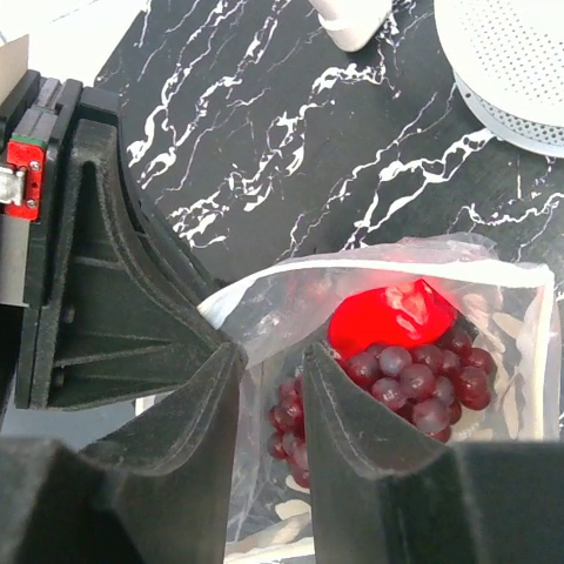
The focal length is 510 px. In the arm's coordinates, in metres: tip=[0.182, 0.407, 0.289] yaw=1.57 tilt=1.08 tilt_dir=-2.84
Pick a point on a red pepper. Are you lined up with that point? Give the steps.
Red pepper: pixel (387, 315)
Where the gripper would land, going straight down: (424, 351)
Gap right in the image ≈ -0.024 m
Gap up in the image ≈ 0.025 m
Image right, in the arm's axes = (cos(yaw), sin(yaw)) = (cos(1.57), sin(1.57)) = (0.001, 1.000)
Image up, in the arm's axes = (-sin(yaw), cos(yaw)) = (-1.000, 0.001)
Move = gap right × image right + gap up × image up = -0.024 × (0.001, 1.000) + 0.025 × (-1.000, 0.001) = (-0.025, -0.024) m
New position = tip + move = (0.182, 0.407) + (-0.025, -0.024) = (0.157, 0.383) m
Length of the move = √((-0.025)² + (-0.024)²) = 0.035 m
Lined up (within 0.02 m)? 0.035 ≥ 0.02, so no
